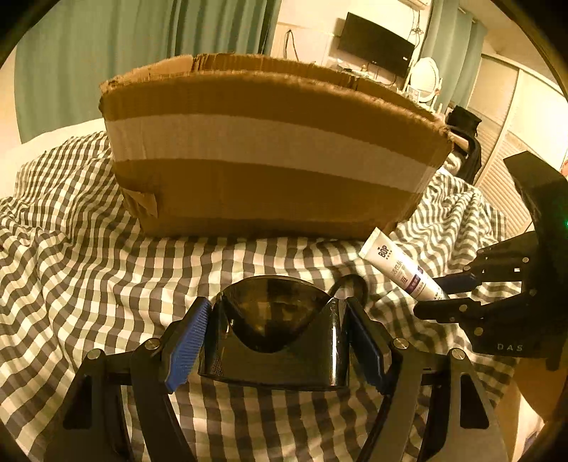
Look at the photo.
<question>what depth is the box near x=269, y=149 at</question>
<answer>Approximately 12.4 centimetres.</answer>
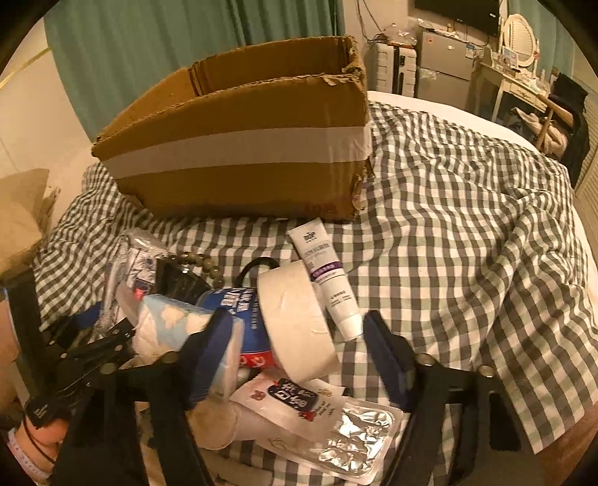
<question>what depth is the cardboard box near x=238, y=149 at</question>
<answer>Approximately 15.9 centimetres.</answer>
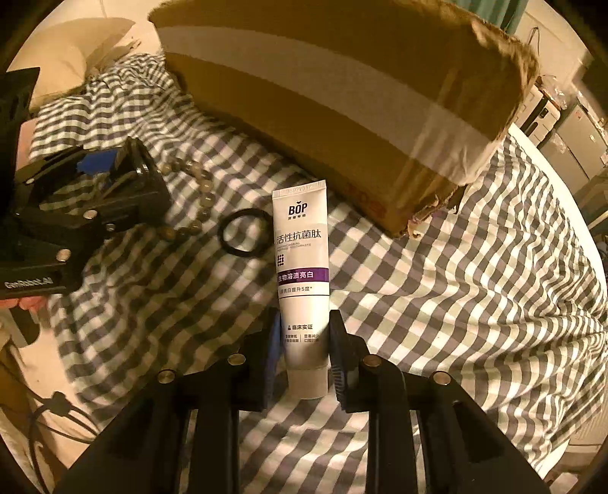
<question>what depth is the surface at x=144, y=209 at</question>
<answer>Approximately 10.4 centimetres.</answer>
